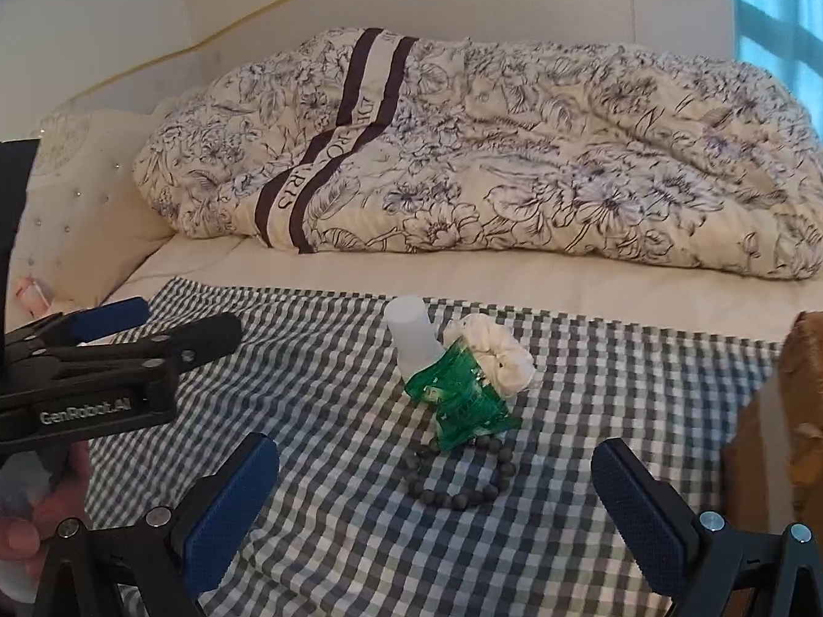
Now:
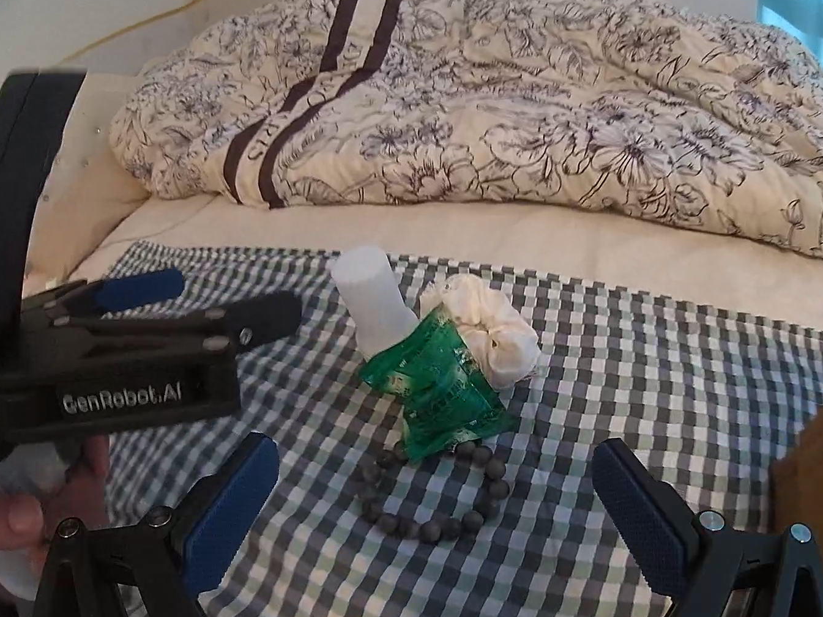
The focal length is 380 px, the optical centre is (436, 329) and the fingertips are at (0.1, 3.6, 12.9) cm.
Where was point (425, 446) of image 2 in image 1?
[453, 439]
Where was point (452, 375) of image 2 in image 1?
[471, 388]
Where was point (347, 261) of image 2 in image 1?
[395, 306]
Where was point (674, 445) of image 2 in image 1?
[638, 433]
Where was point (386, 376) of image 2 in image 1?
[423, 389]
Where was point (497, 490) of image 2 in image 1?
[507, 469]
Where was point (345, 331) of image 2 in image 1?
[383, 358]
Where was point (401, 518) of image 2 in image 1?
[437, 493]
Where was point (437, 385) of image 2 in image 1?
[461, 394]
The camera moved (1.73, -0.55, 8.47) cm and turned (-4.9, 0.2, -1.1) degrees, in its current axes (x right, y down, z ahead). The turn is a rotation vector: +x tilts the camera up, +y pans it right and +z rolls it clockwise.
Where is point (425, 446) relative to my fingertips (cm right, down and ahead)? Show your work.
Match in image 1: (453, 439)
Lens distortion: small
Corrected for the turn = (453, 439) rotated by (4.9, -0.2, 1.1) degrees = (450, 405)
Parallax in y = 405 - 446 = -41 px
Pixels from centre = 405 - 329 = 76 px
Depth = (focal length · move down - pixels from centre · move ahead) / parallax = (380 · (-0.55) - 76 · 8.47) / (-41) = (-209 - 643.72) / (-41) = -852.72 / (-41) = 20.8 cm
Right of the camera ≈ -0.6 cm
Down from the camera ≈ 6.6 cm
From the fingertips = (right, down, depth) - fingertips = (-0.6, 6.6, 20.8) - (0.1, 3.6, 12.9) = (-0.7, 3.0, 7.9) cm
Between the fingers? no
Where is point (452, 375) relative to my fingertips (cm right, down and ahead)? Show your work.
Match in image 1: (471, 388)
Lens distortion: small
Corrected for the turn = (471, 388) rotated by (4.9, -0.2, 1.1) degrees = (469, 356)
Parallax in y = 356 - 375 = -19 px
Pixels from centre = 356 - 329 = 27 px
Depth = (focal length · move down - pixels from centre · move ahead) / parallax = (380 · (-0.55) - 27 · 8.47) / (-19) = (-209 - 228.69) / (-19) = -437.69 / (-19) = 23.0 cm
Right of the camera = (x - centre x) · depth / focal length = (452 - 436) · 23.0 / 380 = 1.0 cm
Down from the camera = (y - centre y) · depth / focal length = (375 - 329) · 23.0 / 380 = 2.8 cm
From the fingertips = (right, down, depth) - fingertips = (1.0, 2.8, 23.0) - (0.1, 3.6, 12.9) = (0.9, -0.8, 10.1) cm
Between the fingers? no
